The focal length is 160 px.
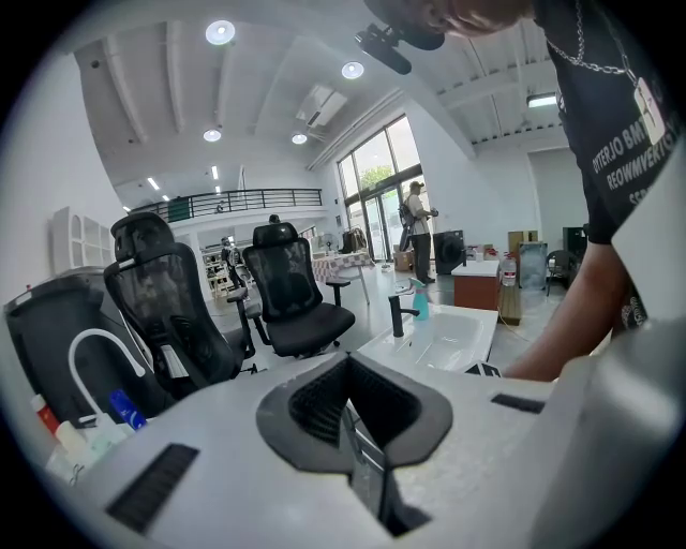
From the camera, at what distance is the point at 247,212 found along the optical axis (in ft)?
16.62

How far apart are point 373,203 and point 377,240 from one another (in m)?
1.35

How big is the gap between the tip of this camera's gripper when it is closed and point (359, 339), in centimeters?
165.6

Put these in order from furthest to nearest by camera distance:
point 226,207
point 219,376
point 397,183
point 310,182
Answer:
1. point 310,182
2. point 226,207
3. point 397,183
4. point 219,376

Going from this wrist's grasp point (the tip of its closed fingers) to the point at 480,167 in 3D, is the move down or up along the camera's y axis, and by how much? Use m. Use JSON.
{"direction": "up", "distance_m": 2.316}

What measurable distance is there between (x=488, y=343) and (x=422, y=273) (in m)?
2.69

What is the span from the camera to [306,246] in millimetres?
1303

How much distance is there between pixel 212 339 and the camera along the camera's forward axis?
56.9cm

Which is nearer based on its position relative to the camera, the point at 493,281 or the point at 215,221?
the point at 493,281

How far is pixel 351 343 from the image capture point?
5.199 ft

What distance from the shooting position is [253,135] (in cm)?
472.0

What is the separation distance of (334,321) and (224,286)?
571.7 centimetres

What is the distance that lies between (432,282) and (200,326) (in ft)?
10.82

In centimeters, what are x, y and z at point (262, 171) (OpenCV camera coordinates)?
(-319.2, -397.3, 529.6)

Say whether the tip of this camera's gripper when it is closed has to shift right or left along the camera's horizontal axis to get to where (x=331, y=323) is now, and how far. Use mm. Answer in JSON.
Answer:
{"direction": "left", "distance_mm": 83}

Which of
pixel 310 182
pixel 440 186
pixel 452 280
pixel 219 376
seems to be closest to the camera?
pixel 219 376

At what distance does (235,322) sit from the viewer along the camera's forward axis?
2538 millimetres

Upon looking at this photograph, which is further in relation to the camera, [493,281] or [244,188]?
[244,188]

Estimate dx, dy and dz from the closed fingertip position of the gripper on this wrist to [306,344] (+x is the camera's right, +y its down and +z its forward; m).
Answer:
(-0.204, 0.314, 0.669)

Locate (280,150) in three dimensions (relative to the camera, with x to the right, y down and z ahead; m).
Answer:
(-2.602, -4.990, 5.423)

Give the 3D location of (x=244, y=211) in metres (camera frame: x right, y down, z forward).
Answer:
(-3.510, -2.173, 5.013)

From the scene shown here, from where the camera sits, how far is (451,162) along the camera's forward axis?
2908 mm

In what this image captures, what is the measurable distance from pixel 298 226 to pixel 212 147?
4671mm

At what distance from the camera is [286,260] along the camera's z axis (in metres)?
1.21

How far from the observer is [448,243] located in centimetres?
299.5

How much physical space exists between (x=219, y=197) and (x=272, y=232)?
5.81m

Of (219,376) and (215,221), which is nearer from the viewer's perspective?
(219,376)
